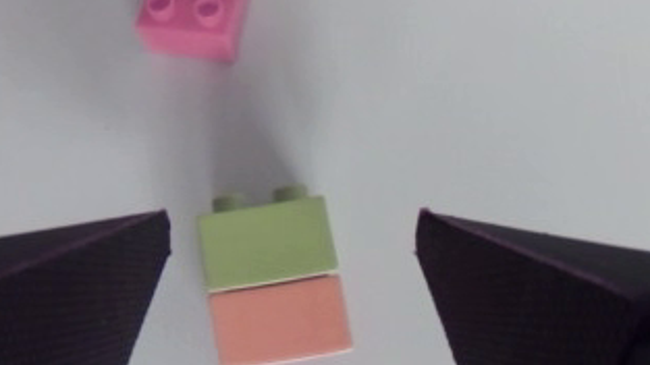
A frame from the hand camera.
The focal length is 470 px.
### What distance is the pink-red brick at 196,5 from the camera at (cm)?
approx. 13 centimeters

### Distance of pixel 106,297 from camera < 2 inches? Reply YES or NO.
NO

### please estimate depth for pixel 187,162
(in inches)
approx. 6 inches

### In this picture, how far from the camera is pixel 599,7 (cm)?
approx. 17 centimeters

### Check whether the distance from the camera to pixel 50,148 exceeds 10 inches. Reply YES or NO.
NO

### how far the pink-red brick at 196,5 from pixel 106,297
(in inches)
approx. 4 inches

